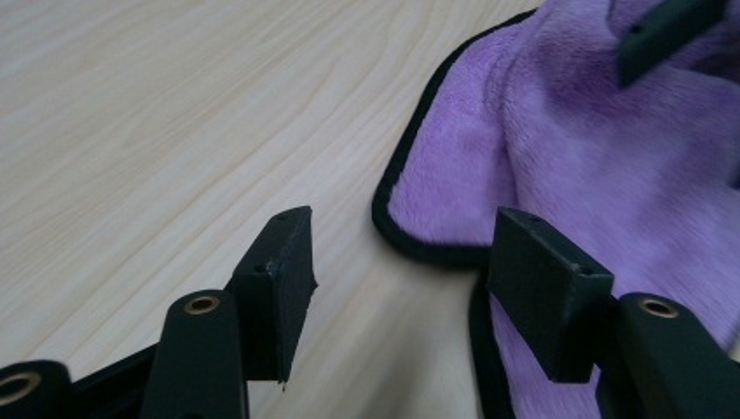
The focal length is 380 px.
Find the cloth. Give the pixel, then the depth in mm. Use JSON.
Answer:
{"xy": [613, 166], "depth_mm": 161}

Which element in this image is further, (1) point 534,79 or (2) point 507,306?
(1) point 534,79

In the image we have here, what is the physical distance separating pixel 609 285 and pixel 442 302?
79 mm

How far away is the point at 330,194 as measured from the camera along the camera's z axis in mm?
169

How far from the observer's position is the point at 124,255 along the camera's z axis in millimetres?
150

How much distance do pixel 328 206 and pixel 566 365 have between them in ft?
0.37

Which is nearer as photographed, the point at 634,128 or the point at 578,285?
the point at 578,285

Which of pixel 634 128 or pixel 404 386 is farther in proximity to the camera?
pixel 634 128

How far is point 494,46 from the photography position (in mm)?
207

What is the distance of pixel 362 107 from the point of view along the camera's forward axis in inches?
7.88

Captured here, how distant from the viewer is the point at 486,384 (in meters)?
0.13

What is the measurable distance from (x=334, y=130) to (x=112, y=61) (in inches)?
5.46

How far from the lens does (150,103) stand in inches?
7.76

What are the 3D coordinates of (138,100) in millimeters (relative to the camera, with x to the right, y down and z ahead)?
(-122, -58, 198)

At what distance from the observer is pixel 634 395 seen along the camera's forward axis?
0.06 m

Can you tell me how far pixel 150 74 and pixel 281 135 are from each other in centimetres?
9.0

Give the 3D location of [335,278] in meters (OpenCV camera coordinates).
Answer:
(-0.013, 0.027, 0.148)

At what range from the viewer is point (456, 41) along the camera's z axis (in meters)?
0.23
